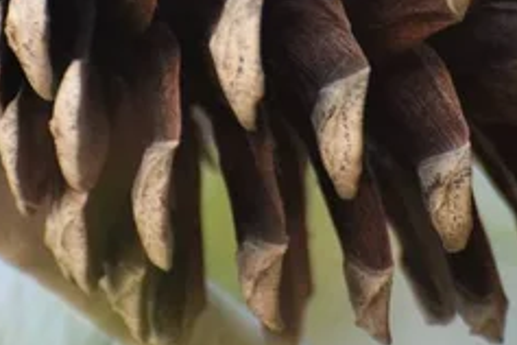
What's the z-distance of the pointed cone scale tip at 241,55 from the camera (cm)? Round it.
~18 cm
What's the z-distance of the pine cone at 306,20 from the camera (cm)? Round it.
~19 cm
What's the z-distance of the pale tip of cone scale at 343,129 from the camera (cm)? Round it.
~18 cm
